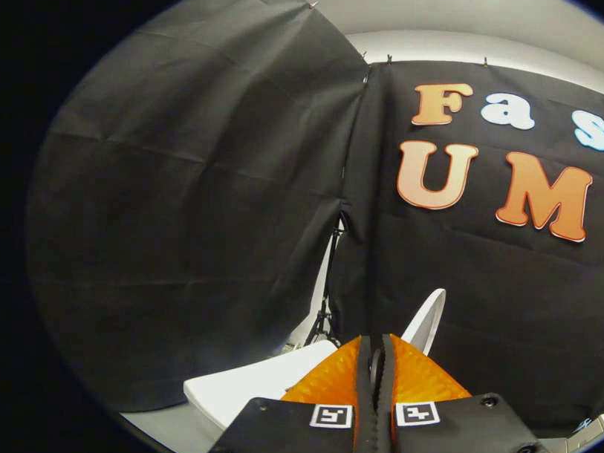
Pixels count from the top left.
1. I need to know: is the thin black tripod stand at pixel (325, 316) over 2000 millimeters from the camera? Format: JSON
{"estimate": false}
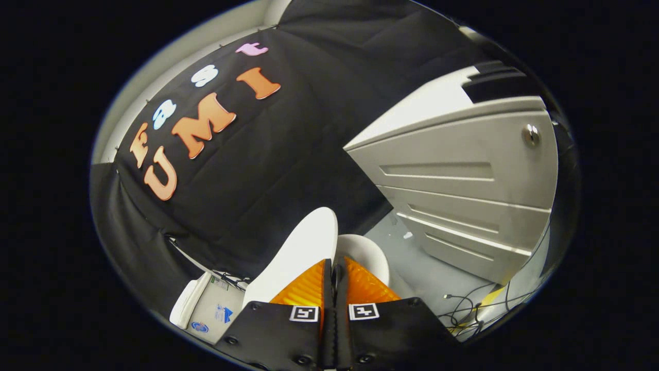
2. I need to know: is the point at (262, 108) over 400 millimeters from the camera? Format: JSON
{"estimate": true}
